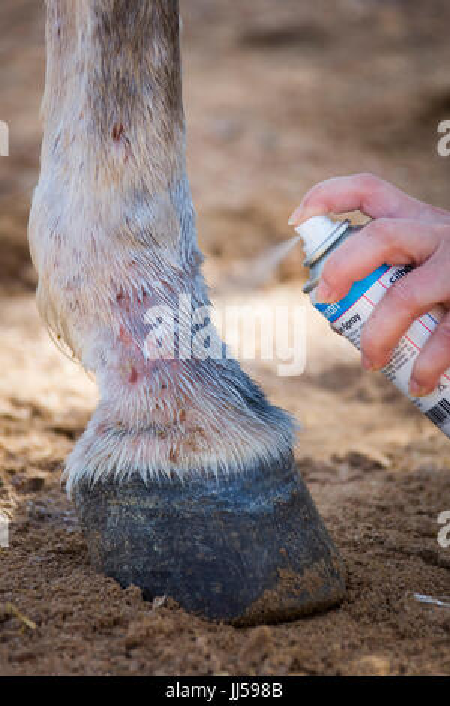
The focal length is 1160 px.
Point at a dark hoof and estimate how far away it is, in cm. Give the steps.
Pixel: (216, 544)
Opposite edges: (81, 520), (339, 565)
Span in pixels = √((339 − 81)² + (565 − 520)²) = 262 px
True span ≈ 12.5 cm
Distance from the camera = focal length × true span ÷ span in pixels = 1160 × 12.5 ÷ 262 = 55.3 cm
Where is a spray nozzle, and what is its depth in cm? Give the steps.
Pixel: (320, 236)
Opposite edges: (303, 248), (348, 221)
Span in pixels = √((348 − 303)² + (248 − 221)²) = 52 px
True span ≈ 2.6 cm
Distance from the camera = focal length × true span ÷ span in pixels = 1160 × 2.6 ÷ 52 = 58.0 cm
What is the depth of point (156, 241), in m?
0.588
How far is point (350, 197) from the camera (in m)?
0.607
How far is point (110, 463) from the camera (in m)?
0.557
